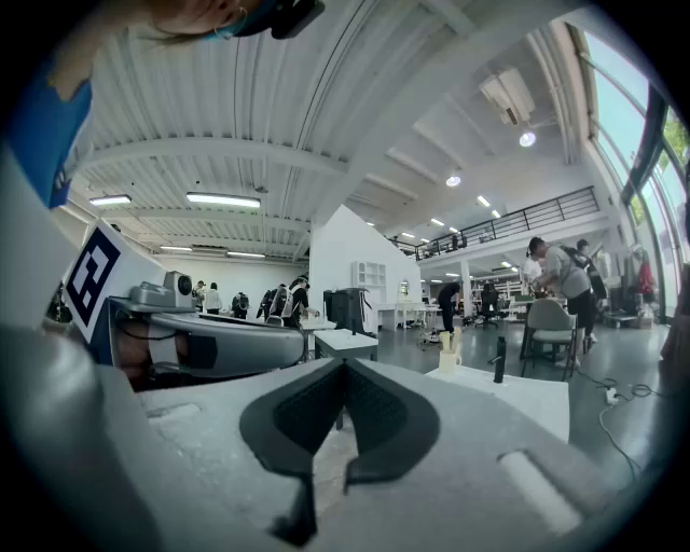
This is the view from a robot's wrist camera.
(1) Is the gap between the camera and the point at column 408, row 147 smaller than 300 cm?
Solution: no
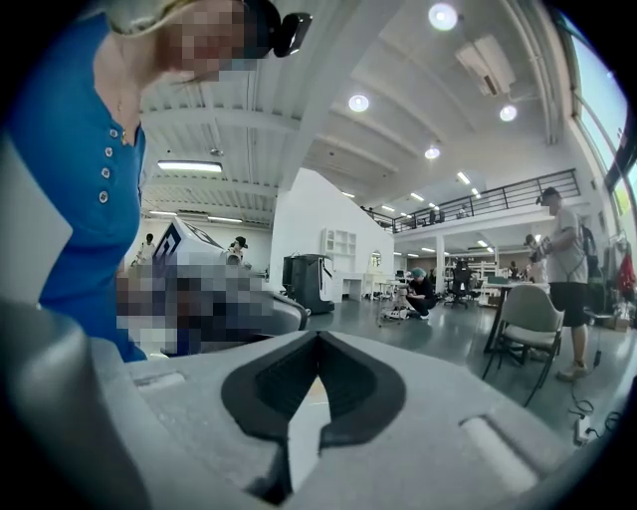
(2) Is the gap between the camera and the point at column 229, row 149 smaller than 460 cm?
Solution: yes
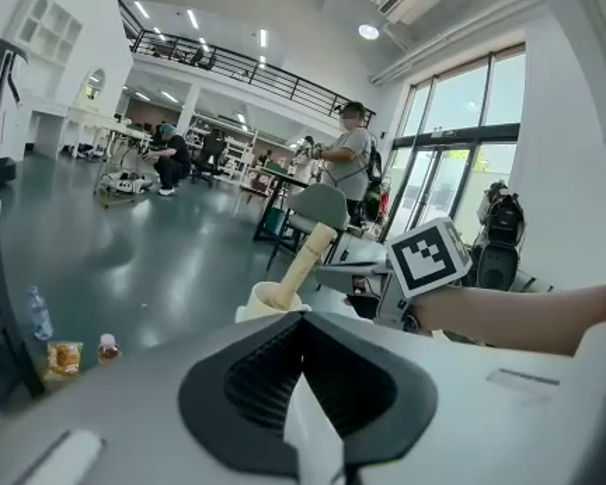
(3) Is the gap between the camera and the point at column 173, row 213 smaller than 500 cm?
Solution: yes
